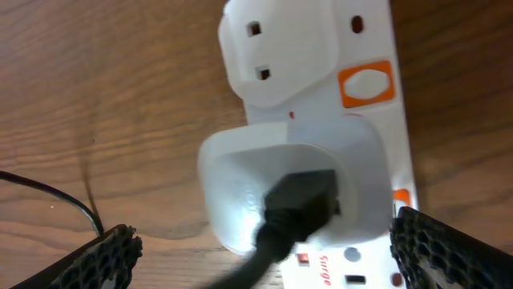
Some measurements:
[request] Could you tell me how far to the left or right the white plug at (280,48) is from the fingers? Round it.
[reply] Right 1 centimetre.
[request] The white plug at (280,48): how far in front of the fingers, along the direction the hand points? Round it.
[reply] 4 centimetres.
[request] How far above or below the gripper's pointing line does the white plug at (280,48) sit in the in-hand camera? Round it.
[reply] Up 6 centimetres.
